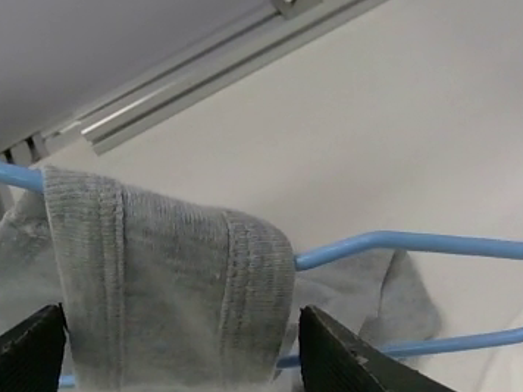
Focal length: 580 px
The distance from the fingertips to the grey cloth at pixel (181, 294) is 1.5 cm.
